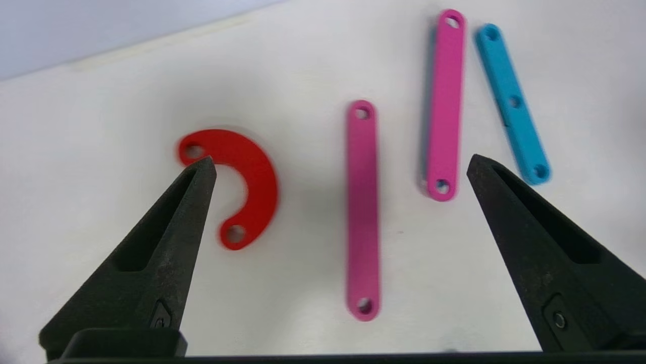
Which direction, right or left, must x grow across the image so that the pink strip gets a larger x than the red C-shaped curve?
[A] right [B] left
=> A
Which direction word would mislead someone about where the pink strip is relative to the red C-shaped curve, left or right?
[A] right [B] left
=> B
